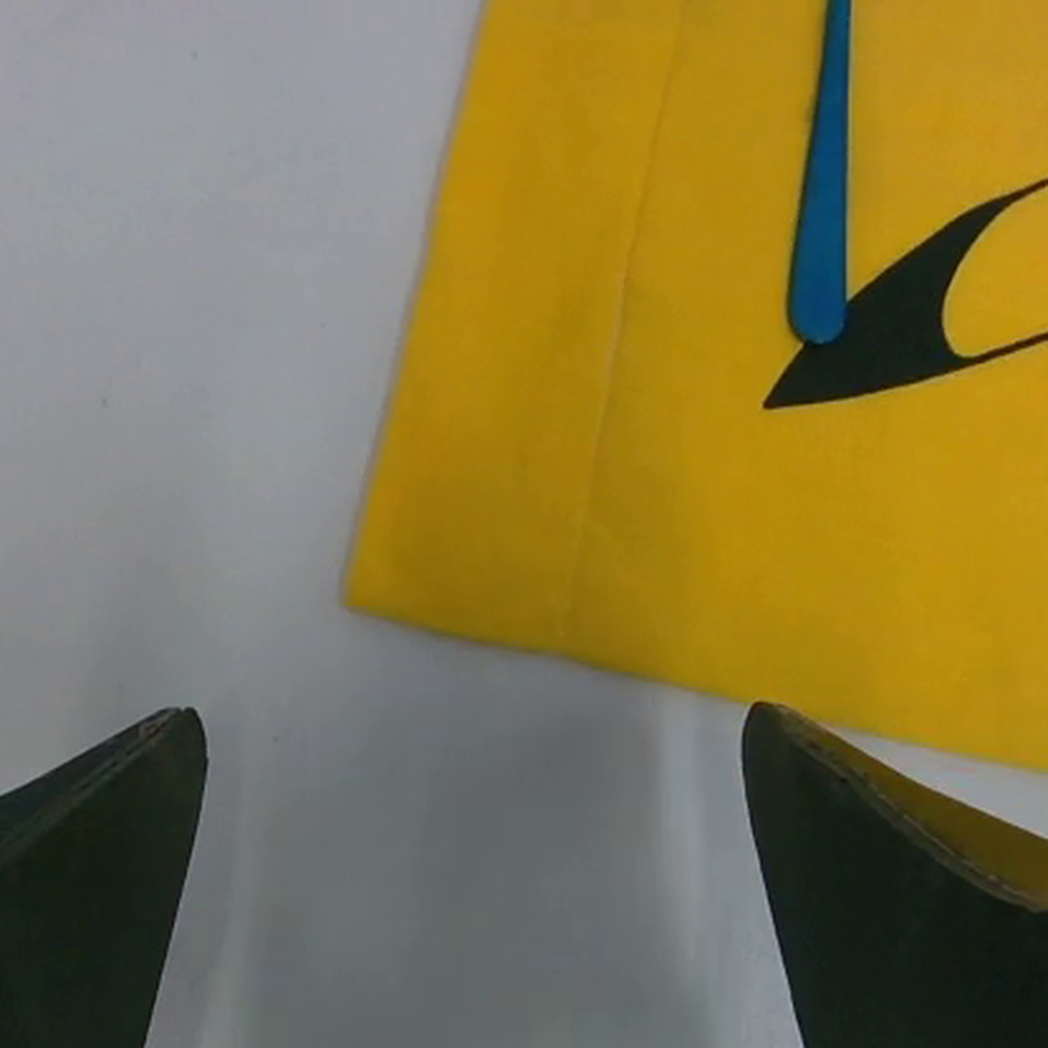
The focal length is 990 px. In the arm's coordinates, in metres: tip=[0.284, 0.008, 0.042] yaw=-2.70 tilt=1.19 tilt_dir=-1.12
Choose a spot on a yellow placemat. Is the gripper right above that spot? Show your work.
Yellow placemat: pixel (955, 506)
Going straight down, the gripper lands at: (471, 764)
Error right in the image ≈ 0.091 m
Error up in the image ≈ 0.048 m
Image right, in the arm's axes = (cos(yaw), sin(yaw)) = (cos(-2.70), sin(-2.70)) = (-0.904, -0.427)
Image up, in the arm's axes = (-sin(yaw), cos(yaw)) = (0.427, -0.904)
Move = error right * image right + error up * image up = 0.091 * (-0.904, -0.427) + 0.048 * (0.427, -0.904) = (-0.062, -0.082) m
Goal = tip + move = (0.284, 0.008) + (-0.062, -0.082) = (0.222, -0.074) m
Length of the move = sqrt((-0.062)^2 + (-0.082)^2) = 0.103 m
Lined up (within 0.02 m)? 0.103 >= 0.02, so no
